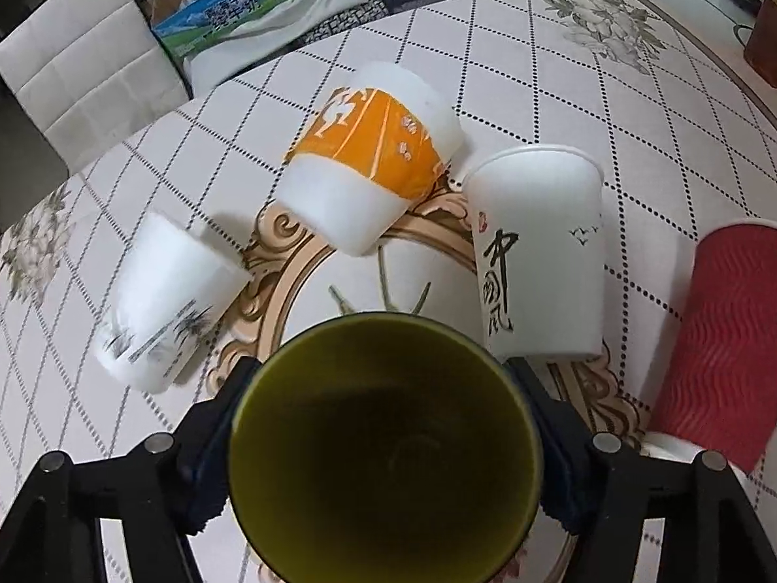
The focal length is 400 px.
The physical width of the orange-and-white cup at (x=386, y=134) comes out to 9.2 cm.
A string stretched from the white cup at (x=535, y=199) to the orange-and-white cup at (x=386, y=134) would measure 7.4 cm.
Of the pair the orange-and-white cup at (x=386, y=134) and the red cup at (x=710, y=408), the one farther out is the orange-and-white cup.
